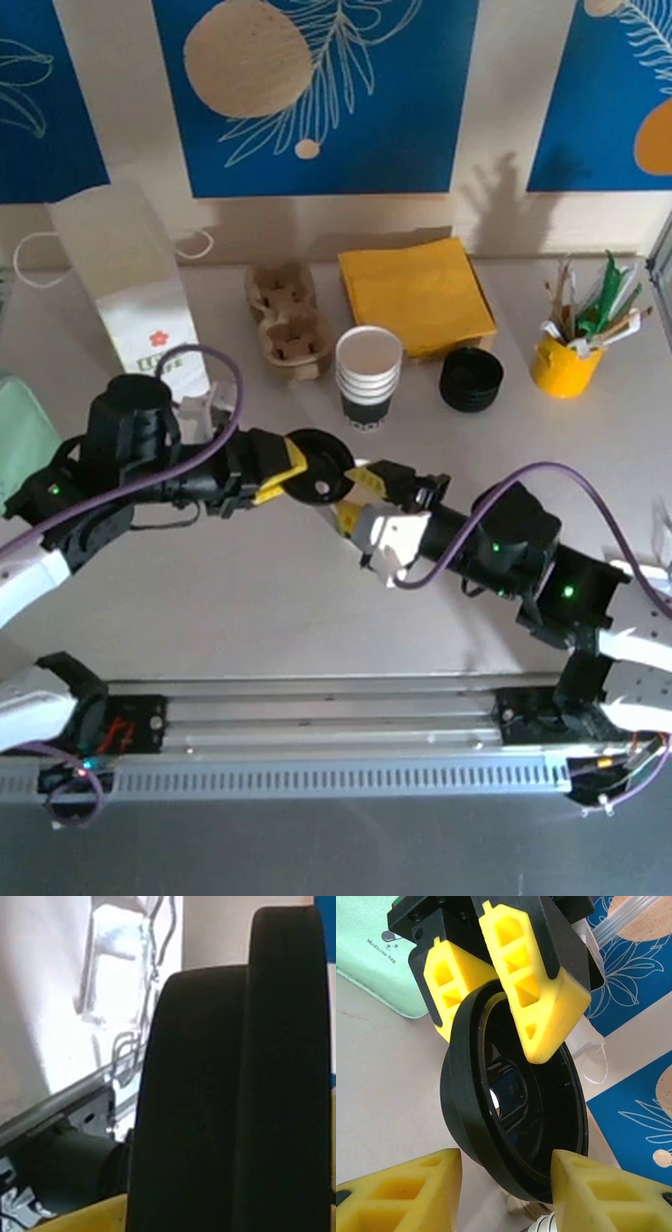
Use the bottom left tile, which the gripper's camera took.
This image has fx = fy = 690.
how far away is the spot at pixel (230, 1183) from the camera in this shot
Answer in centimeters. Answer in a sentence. The depth of the spot at pixel (230, 1183) is 7.8 cm.
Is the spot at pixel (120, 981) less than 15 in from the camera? no
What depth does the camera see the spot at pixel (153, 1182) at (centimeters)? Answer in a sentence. The estimated depth of the spot at pixel (153, 1182) from the camera is 8.0 cm.
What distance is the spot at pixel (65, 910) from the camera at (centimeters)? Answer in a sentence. The spot at pixel (65, 910) lies at roughly 51.8 cm from the camera.
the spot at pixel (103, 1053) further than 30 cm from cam yes
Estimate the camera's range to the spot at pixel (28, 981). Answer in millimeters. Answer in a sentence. The range from the camera to the spot at pixel (28, 981) is 494 mm.
